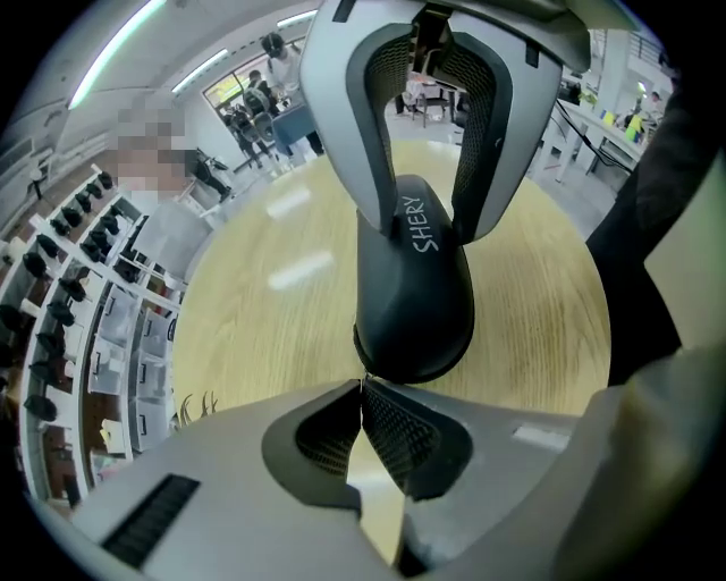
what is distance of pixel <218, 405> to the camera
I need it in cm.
The depth is 13.6 cm.
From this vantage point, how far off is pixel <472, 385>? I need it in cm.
I'd estimate 9.3 cm.
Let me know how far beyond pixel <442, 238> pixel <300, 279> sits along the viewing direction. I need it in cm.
Depth difference is 9.2 cm.
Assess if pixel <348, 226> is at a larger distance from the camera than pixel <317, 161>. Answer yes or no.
no
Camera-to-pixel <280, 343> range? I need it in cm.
Roughly 14.7 cm.
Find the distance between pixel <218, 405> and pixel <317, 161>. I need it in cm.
44.7 cm or so.
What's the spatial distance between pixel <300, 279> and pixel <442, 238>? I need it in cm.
About 14.0 cm.
